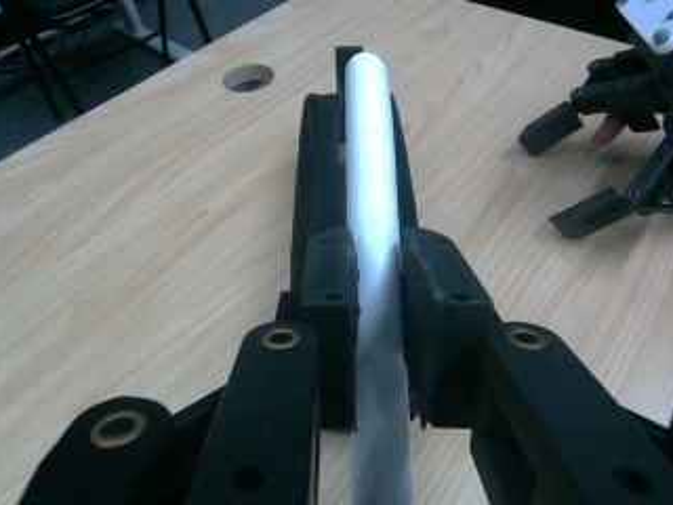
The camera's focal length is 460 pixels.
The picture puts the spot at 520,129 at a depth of 365 mm.
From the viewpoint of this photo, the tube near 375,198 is 110 mm away.
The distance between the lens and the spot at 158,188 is 349 mm.
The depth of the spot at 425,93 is 403 mm.
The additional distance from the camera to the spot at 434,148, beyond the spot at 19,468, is 130 mm.
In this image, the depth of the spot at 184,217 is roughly 329 mm.
